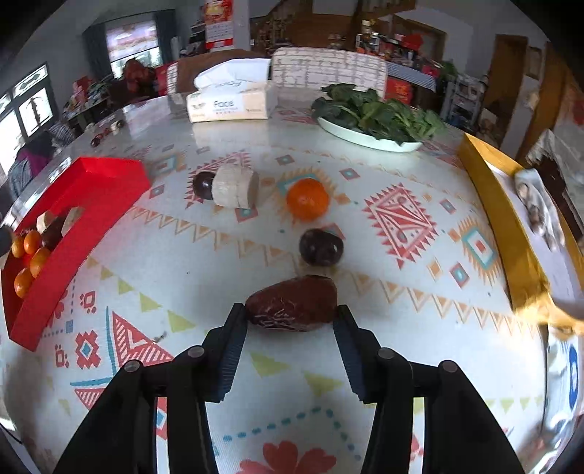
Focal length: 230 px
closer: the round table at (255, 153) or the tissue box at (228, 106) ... the round table
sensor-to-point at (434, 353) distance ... 10.9 cm
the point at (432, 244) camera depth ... 16.0 cm
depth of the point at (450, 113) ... 226.8 cm
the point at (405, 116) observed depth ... 22.7 cm
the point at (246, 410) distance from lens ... 9.5 cm
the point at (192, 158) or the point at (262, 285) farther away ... the point at (192, 158)
